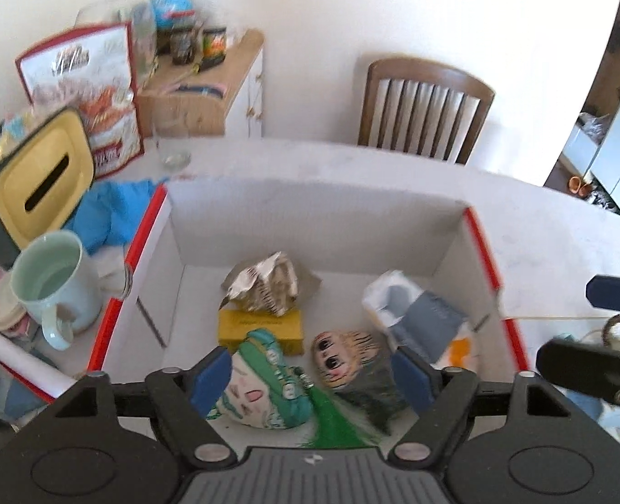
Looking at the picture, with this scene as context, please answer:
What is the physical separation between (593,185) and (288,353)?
2.919 m

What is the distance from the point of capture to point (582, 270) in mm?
408

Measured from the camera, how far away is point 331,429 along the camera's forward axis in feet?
0.791

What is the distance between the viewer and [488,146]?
47.47 inches

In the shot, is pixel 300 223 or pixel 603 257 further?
pixel 603 257

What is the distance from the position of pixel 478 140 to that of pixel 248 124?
0.910 metres

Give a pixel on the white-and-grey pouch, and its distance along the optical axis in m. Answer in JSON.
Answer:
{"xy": [421, 318], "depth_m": 0.257}

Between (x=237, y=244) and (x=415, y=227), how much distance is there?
170mm

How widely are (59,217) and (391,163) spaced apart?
48.3cm

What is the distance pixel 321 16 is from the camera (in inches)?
34.54

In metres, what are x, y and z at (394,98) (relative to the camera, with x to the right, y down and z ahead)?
(0.274, -0.508, 1.017)

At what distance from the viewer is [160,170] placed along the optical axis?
0.465 meters

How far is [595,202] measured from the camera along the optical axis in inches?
74.93

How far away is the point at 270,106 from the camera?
1.113 metres

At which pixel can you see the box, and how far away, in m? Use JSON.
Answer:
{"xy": [317, 209], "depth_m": 0.300}

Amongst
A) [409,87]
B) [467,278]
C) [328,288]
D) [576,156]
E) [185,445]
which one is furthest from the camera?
[576,156]

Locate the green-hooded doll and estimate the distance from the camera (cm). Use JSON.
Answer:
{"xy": [266, 389], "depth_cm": 22.6}

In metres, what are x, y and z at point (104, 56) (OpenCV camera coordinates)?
(-0.268, -0.261, 0.334)

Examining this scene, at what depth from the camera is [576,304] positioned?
0.361m

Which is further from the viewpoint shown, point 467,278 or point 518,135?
point 518,135
